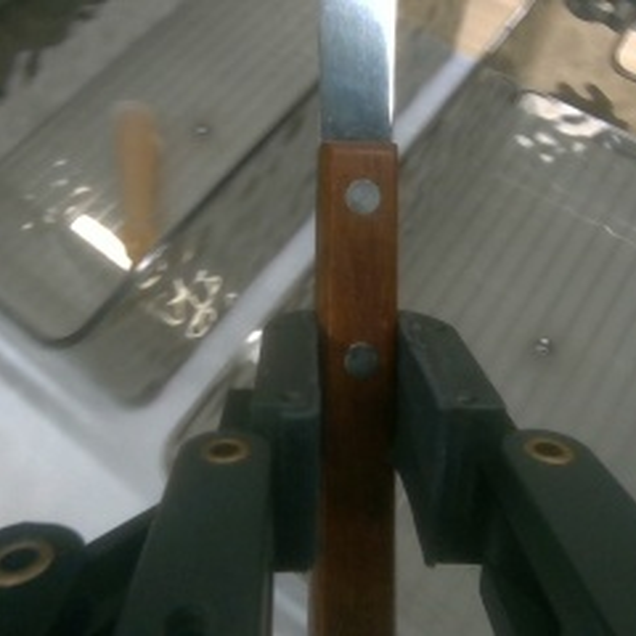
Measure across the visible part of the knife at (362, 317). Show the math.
True span ≈ 1.2 cm
Edges: (316, 317), (396, 318)
Span in the image = √((396 - 316)² + (318 - 317)²) = 80 px
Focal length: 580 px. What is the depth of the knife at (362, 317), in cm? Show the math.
Distance from the camera = focal length · true span / span in the image = 580 · 1.2 / 80 = 8.7 cm
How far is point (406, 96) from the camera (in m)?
0.295
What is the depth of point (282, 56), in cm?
31.2
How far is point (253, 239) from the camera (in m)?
0.231
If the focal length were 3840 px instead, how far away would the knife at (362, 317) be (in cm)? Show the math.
Distance from the camera = focal length · true span / span in the image = 3840 · 1.2 / 80 = 57.6 cm
